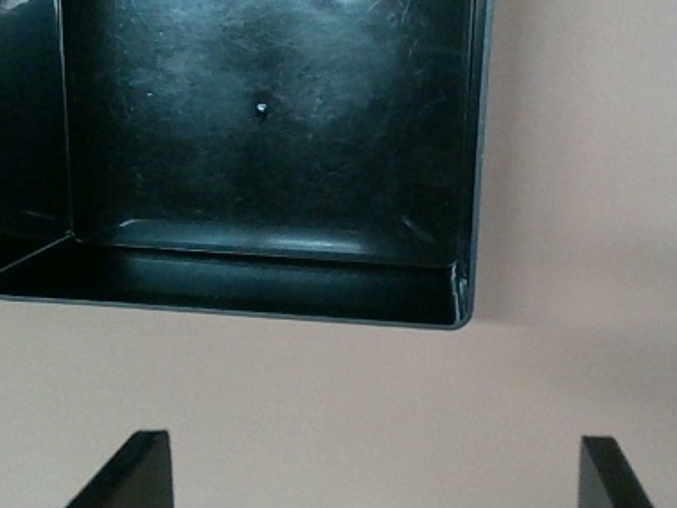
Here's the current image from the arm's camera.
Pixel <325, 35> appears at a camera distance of 48.6 cm.
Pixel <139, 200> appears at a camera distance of 54.3 cm.
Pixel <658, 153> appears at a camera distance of 47.1 cm.
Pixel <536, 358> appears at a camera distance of 52.9 cm.
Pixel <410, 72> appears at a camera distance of 48.2 cm.
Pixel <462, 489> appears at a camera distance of 56.9 cm.
